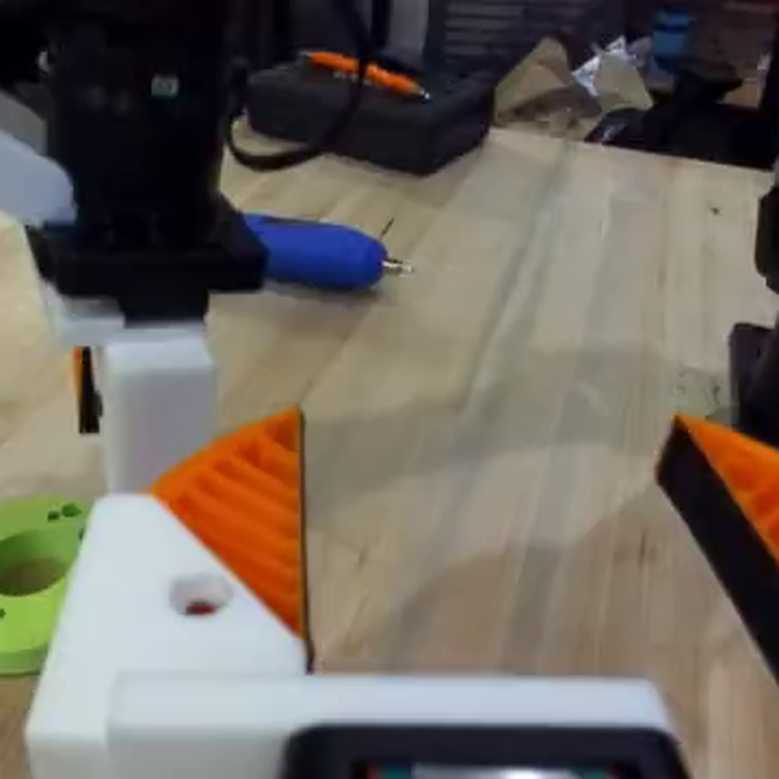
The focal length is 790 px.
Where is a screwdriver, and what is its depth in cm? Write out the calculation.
Pixel: (323, 256)
Endpoints: (322, 288), (331, 226)
Size in the image = √((331 − 322)² + (288 − 226)²) = 63 px
Real size ≈ 4.5 cm
Depth = focal length × real size / size in the image = 790 × 4.5 / 63 = 56.4 cm
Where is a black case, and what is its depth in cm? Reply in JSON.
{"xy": [410, 133], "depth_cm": 78.5}
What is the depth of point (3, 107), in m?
0.24
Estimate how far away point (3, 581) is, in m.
0.35
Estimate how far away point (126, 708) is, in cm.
10.3
